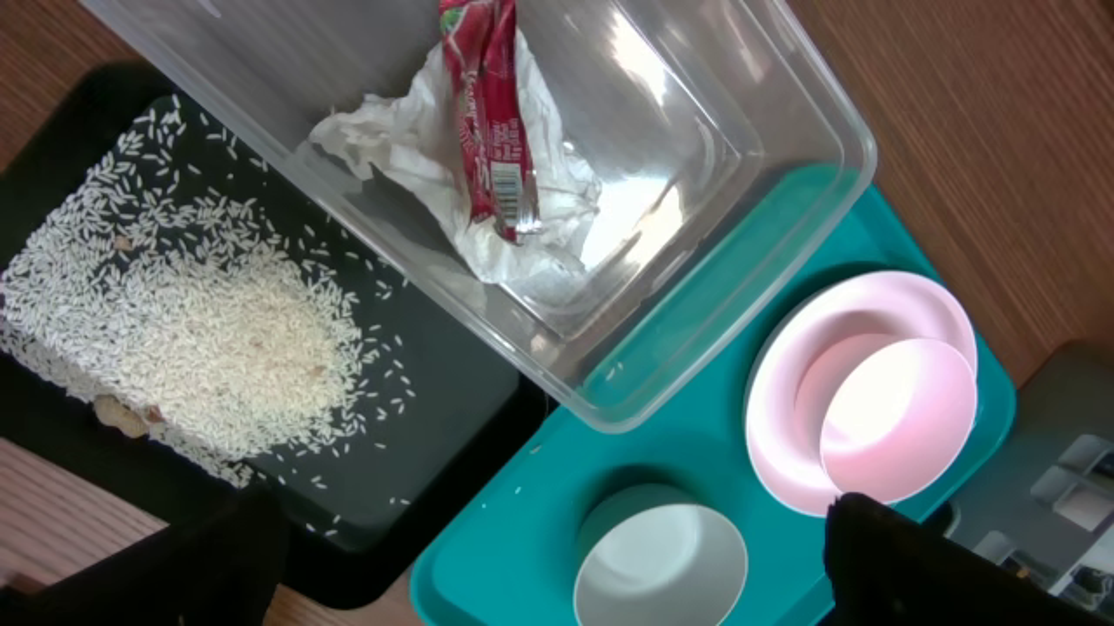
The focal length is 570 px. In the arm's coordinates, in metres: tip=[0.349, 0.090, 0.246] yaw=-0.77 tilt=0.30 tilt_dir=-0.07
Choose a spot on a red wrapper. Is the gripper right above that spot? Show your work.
Red wrapper: pixel (489, 164)
Where the gripper would land: (462, 274)
Gap right in the image ~ 0.014 m
Gap up in the image ~ 0.057 m
Image right, in the arm's axes = (cos(yaw), sin(yaw)) = (cos(-0.77), sin(-0.77)) = (0.718, -0.696)
Image up, in the arm's axes = (-sin(yaw), cos(yaw)) = (0.696, 0.718)
Move = gap right * image right + gap up * image up = 0.014 * (0.718, -0.696) + 0.057 * (0.696, 0.718) = (0.050, 0.031) m
New position = tip + move = (0.349, 0.090) + (0.050, 0.031) = (0.399, 0.121) m
Length of the move = sqrt(0.050**2 + 0.031**2) = 0.059 m
Lined up (within 0.02 m)? 0.059 >= 0.02, so no
